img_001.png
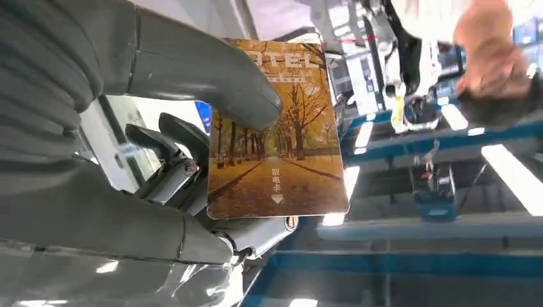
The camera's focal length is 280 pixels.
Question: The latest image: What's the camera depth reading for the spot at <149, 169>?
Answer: 3.37m.

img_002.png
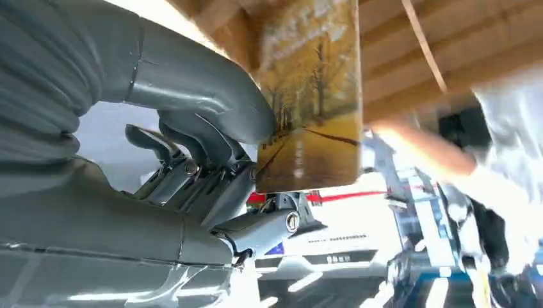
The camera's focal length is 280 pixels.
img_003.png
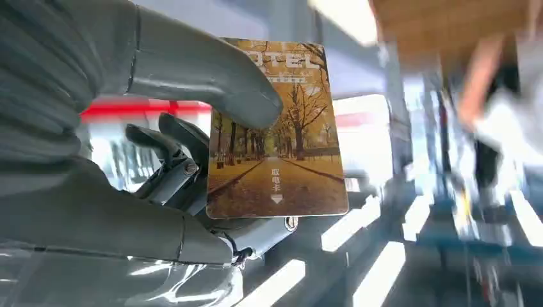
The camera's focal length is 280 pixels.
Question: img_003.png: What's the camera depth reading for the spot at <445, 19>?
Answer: 0.24m.

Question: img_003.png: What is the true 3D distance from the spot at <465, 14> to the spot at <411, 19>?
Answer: 0.04m.

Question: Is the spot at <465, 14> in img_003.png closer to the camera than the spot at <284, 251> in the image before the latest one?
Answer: Yes.

